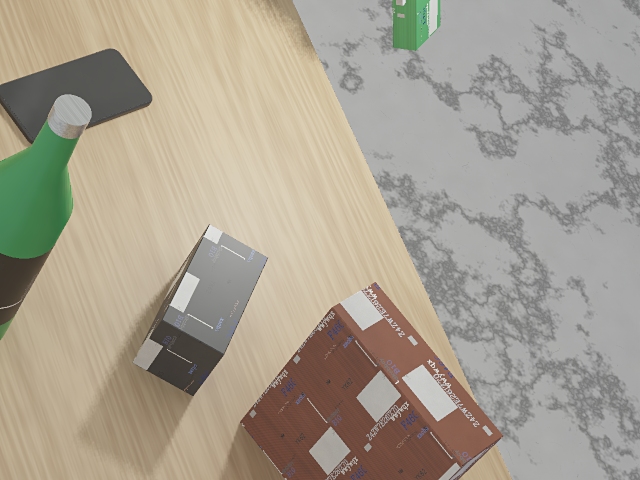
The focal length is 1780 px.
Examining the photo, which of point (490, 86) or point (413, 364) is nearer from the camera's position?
point (413, 364)

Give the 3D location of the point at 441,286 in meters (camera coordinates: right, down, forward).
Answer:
(0.193, 0.074, 2.828)

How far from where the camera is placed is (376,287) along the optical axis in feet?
5.028

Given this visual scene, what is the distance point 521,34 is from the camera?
10.733 ft

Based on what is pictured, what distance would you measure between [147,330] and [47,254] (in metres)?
0.205

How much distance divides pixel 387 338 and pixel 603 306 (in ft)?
4.959

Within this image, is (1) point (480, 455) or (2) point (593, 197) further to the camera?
(2) point (593, 197)

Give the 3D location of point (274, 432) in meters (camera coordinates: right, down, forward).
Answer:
(-0.041, 0.174, 1.615)

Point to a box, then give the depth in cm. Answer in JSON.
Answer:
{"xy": [201, 311], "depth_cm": 160.1}

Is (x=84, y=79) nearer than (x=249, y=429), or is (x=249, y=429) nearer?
(x=249, y=429)

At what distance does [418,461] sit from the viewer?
1.496m

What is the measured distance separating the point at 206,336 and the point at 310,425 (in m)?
0.122

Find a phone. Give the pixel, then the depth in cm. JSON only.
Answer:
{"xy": [82, 79], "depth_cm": 179.1}

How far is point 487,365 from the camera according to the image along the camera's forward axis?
277.4cm

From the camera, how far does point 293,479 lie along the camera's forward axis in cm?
162.2

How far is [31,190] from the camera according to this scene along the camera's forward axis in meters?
1.411

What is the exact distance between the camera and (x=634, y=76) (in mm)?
3344

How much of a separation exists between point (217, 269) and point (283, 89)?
343mm

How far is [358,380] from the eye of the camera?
151.0 cm
